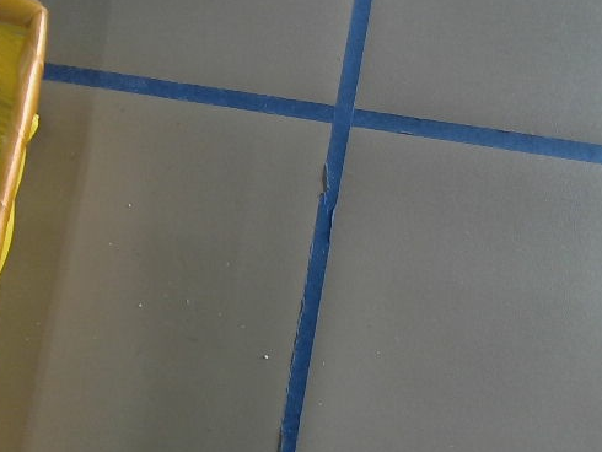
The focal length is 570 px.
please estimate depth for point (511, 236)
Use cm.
31.0 cm.
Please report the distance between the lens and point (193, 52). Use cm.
33.3 cm.
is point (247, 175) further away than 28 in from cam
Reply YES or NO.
NO.
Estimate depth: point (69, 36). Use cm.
34.2 cm.
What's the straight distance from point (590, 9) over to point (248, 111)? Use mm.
200 mm.
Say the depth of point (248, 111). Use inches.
12.9 in.
